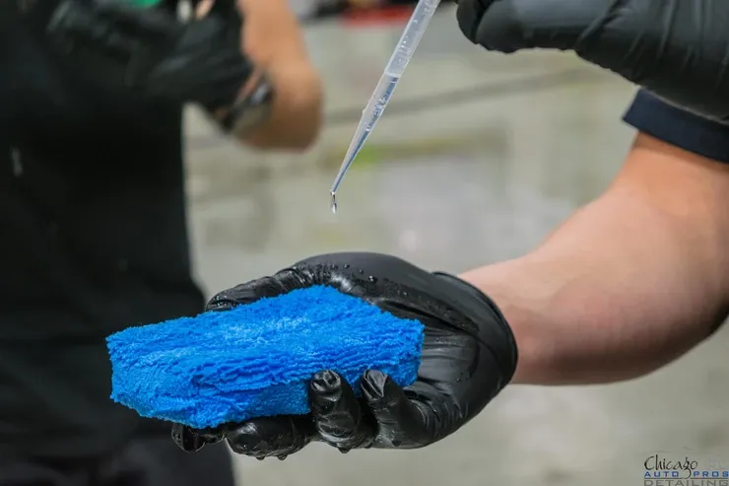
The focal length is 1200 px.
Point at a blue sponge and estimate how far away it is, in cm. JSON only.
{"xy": [257, 357], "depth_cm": 45.7}
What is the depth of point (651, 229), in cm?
63.7
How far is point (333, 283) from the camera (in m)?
0.53
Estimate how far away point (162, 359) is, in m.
0.46
